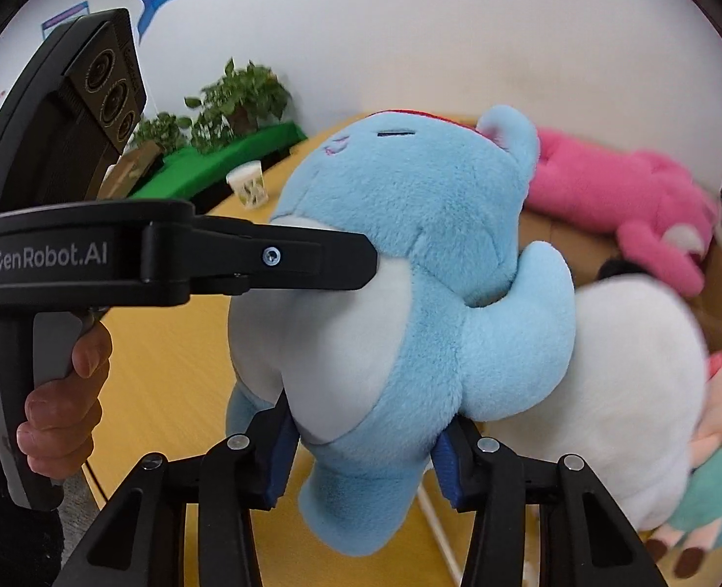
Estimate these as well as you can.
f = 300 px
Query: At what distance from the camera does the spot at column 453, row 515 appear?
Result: Around 155 mm.
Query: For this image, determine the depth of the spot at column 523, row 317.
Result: Around 94 mm.
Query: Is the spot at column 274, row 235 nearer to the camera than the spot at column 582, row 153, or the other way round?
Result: The spot at column 274, row 235.
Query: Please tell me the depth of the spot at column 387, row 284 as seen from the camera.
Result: Around 92 mm.
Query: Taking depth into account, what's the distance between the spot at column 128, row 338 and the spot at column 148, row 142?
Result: Around 1231 mm.
